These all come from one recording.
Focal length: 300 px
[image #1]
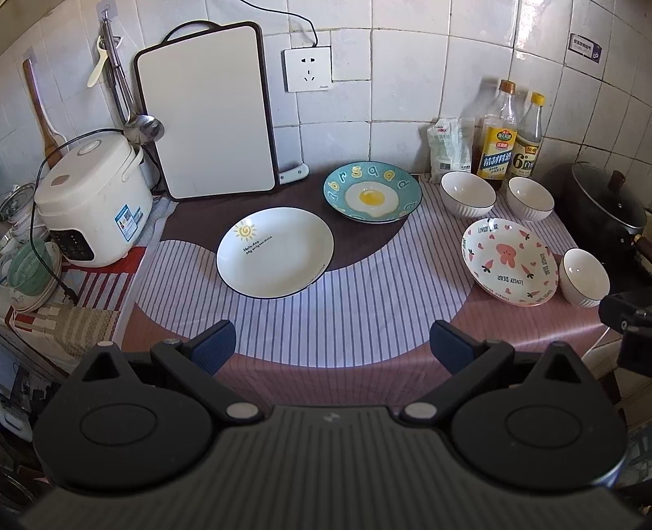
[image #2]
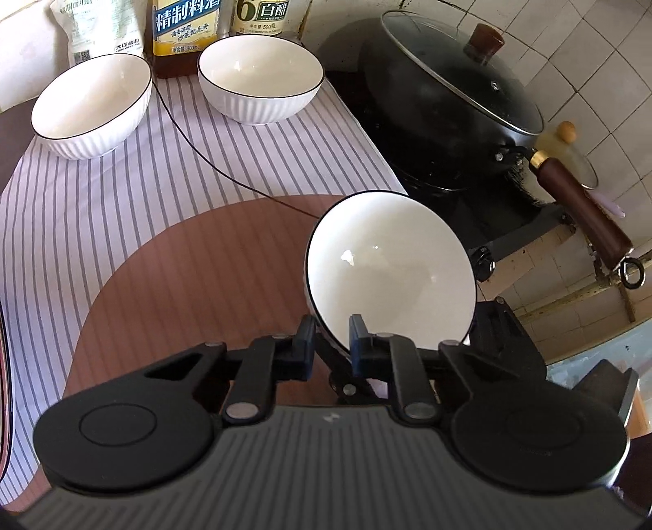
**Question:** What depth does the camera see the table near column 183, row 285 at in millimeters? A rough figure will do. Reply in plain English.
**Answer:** About 191 mm from the camera.

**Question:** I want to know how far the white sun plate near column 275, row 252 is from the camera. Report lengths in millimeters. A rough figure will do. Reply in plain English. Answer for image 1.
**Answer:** 518 mm from the camera.

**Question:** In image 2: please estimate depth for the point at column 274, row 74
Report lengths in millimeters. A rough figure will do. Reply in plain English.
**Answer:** About 266 mm from the camera.

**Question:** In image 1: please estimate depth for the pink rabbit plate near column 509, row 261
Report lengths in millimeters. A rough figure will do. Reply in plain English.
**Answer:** Looks like 476 mm.

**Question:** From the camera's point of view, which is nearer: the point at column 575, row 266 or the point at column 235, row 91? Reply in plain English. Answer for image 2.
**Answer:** The point at column 235, row 91.

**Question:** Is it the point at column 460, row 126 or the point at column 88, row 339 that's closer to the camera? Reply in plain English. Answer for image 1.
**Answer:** The closer one is the point at column 88, row 339.

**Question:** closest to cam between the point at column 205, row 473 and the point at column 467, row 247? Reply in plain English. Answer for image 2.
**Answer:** The nearer one is the point at column 205, row 473.

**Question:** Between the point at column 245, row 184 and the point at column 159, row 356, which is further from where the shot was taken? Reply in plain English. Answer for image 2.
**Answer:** The point at column 245, row 184 is further away.

